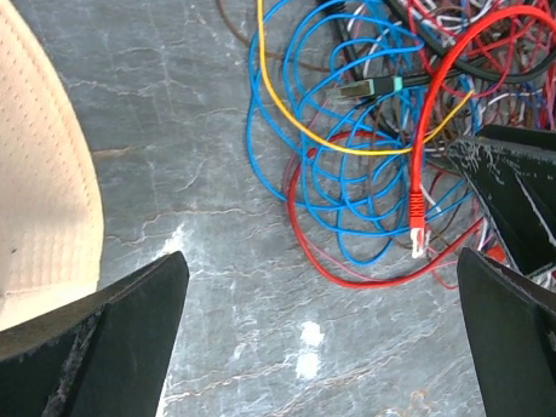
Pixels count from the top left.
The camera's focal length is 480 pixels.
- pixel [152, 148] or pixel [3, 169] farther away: pixel [152, 148]
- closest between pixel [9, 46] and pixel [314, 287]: pixel [9, 46]
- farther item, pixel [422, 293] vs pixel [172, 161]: pixel [422, 293]
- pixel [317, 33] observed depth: 26 centimetres
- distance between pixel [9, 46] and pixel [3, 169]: 5 centimetres
